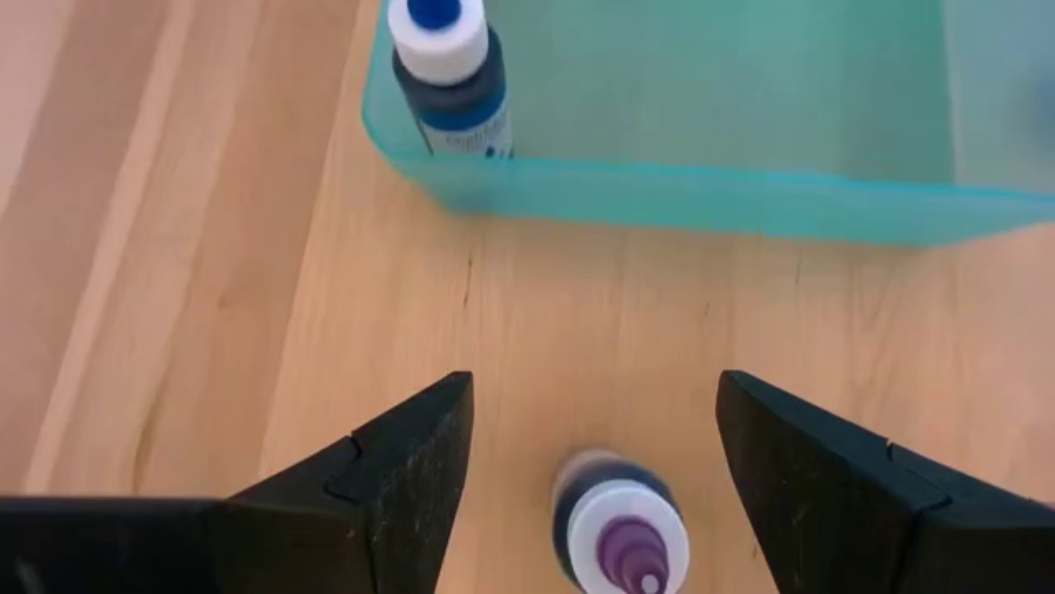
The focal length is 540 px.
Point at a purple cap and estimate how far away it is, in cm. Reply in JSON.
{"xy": [632, 546], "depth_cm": 13.1}
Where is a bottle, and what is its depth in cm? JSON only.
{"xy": [449, 66], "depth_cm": 14.9}
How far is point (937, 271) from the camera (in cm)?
23.2
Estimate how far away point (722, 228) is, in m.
0.232
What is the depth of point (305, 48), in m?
0.257
